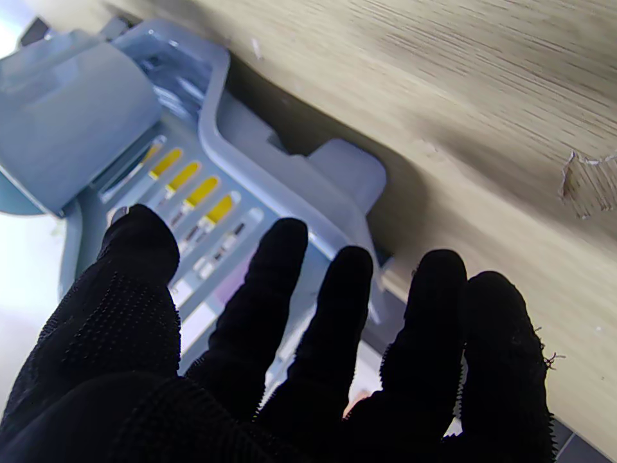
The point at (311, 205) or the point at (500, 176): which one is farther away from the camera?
the point at (311, 205)
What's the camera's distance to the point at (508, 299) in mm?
104 mm
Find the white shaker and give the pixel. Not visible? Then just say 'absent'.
absent
